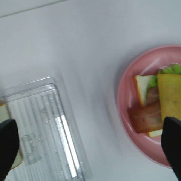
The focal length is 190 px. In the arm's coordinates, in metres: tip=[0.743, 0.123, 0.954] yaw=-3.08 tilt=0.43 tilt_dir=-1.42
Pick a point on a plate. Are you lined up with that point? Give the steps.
Plate: at (124, 94)
Going straight down, the gripper lands at: (91, 107)
Error right in the picture: about 0.060 m
Error up in the picture: about 0.024 m
Picture right, in the arm's axes = (cos(yaw), sin(yaw)) = (cos(-3.08), sin(-3.08)) = (-0.998, -0.062)
Picture up, in the arm's axes = (-sin(yaw), cos(yaw)) = (0.062, -0.998)
Move = error right * picture right + error up * picture up = 0.060 * (-0.998, -0.062) + 0.024 * (0.062, -0.998) = (-0.058, -0.028) m
Target = tip + move = (0.743, 0.123) + (-0.058, -0.028) = (0.685, 0.095) m
Distance to move = sqrt((-0.058)^2 + (-0.028)^2) = 0.064 m
Lined up (within 0.02 m)? 0.064 >= 0.02, so no
